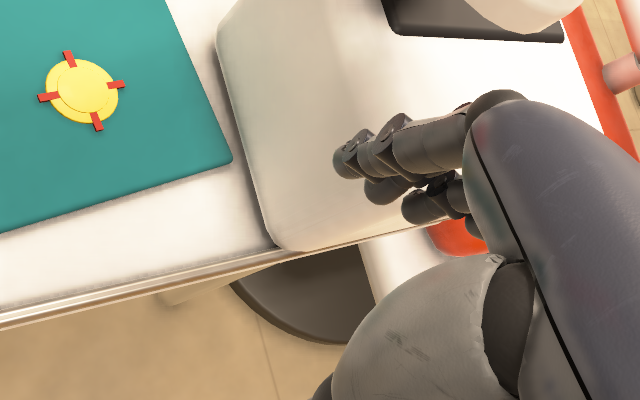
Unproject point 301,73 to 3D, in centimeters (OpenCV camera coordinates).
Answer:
(-1.4, -9.8, 45.9)

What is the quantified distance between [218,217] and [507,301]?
45.1 centimetres

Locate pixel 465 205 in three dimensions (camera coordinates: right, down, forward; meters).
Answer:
(0.051, 0.002, 0.208)

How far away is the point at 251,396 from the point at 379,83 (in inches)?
42.37

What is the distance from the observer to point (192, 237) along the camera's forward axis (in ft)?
1.670

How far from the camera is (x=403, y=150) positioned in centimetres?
17.0

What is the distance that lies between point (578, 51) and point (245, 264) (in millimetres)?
1006

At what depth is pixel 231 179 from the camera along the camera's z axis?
54.8cm

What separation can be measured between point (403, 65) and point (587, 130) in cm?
31.3

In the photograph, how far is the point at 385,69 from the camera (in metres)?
0.413

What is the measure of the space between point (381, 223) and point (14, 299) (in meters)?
0.273

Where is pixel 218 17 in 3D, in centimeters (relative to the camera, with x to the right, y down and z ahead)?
(-10.1, -18.2, 59.4)

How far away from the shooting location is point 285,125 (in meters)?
0.485

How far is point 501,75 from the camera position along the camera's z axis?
0.489 metres

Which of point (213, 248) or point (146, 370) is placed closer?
point (213, 248)

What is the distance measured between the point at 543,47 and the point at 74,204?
1.394 ft

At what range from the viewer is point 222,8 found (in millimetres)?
600

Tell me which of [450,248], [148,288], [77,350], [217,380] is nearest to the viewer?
[148,288]

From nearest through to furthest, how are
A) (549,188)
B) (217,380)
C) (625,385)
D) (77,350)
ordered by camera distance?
(625,385)
(549,188)
(77,350)
(217,380)

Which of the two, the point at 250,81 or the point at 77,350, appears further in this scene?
the point at 77,350

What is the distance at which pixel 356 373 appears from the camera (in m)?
0.111

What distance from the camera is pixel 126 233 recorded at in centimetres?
47.7

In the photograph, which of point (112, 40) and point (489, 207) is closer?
point (489, 207)
